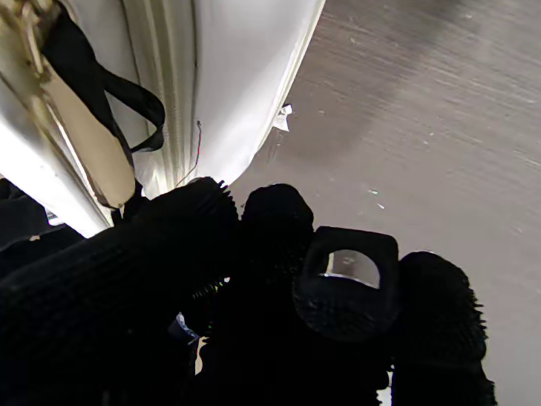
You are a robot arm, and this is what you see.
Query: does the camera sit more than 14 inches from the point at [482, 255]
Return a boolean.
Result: false
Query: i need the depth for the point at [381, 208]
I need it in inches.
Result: about 10.2 inches
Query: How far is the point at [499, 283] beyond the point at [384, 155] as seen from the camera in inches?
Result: about 1.8 inches
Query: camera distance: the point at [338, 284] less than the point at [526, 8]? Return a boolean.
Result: true
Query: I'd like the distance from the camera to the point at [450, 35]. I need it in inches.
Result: about 5.7 inches
